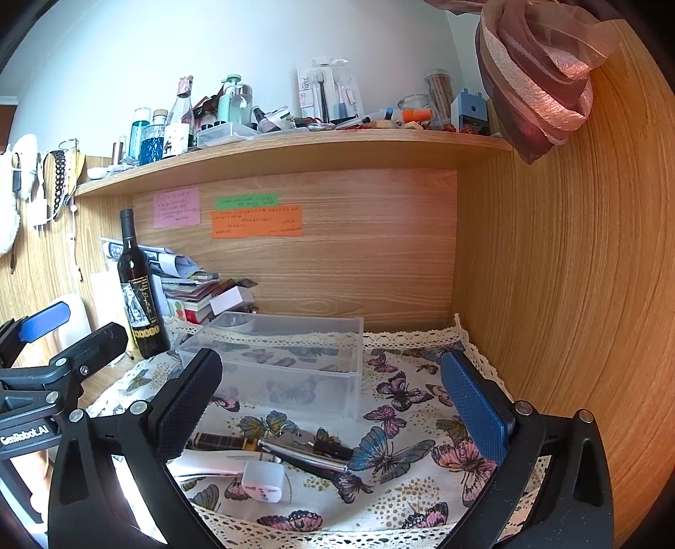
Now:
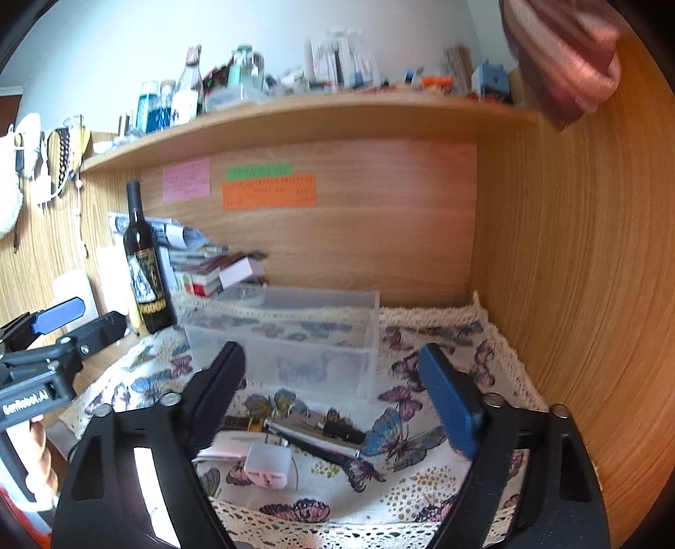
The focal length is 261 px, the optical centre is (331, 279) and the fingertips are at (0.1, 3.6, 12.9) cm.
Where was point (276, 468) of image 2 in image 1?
[271, 482]
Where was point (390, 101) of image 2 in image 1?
[371, 137]
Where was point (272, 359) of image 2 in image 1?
[263, 383]
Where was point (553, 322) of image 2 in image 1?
[529, 341]
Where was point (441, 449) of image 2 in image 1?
[423, 462]
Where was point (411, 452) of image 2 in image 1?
[396, 466]
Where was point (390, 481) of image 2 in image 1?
[377, 492]
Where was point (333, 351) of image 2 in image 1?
[320, 375]
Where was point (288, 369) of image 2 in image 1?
[278, 392]
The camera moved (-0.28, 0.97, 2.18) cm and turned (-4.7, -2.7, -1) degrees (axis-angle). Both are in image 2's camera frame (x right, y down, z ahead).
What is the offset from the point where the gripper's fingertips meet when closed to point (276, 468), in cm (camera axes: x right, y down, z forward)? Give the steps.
In image 1: (271, 482)
Lens distortion: too large to triangulate
Estimated depth: about 16.5 cm
Right of the camera: about -4.3 cm
Down from the camera: about 15.0 cm
Offset = (right, down, depth) - fingertips = (-4.3, 15.0, 16.5) - (0.1, 3.6, 12.9) = (-4.4, 11.4, 3.6) cm
Would the fingertips close on that exact spot? no
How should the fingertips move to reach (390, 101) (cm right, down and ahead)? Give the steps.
In image 1: (371, 137)
Lens distortion: too large to triangulate
Estimated depth: about 22.7 cm
Right of the camera: about 6.3 cm
Down from the camera: about -19.1 cm
Offset = (right, down, depth) - fingertips = (6.3, -19.1, 22.7) - (0.1, 3.6, 12.9) = (6.2, -22.7, 9.8) cm
Would the fingertips close on that exact spot? no
